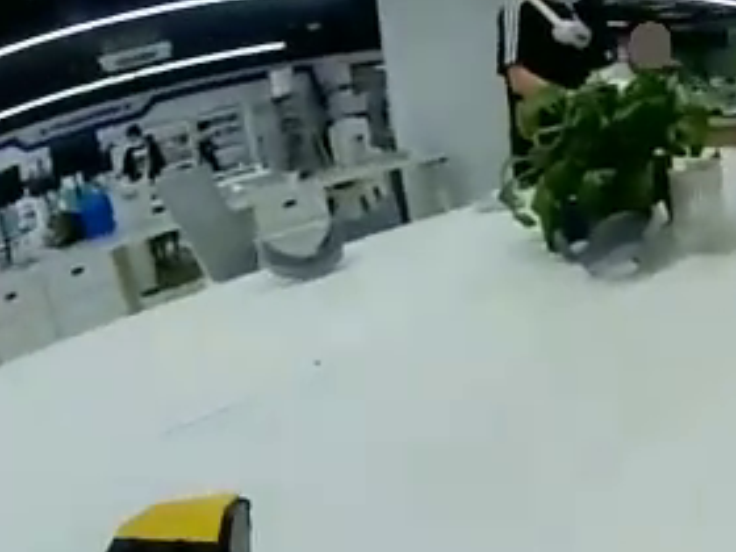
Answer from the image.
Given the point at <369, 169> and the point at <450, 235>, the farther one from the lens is the point at <369, 169>.
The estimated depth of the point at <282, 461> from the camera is 19.2 inches.
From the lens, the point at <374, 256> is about 44.5 inches away.
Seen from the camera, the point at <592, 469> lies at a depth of 14.3 inches.
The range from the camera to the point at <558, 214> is 31.7 inches.
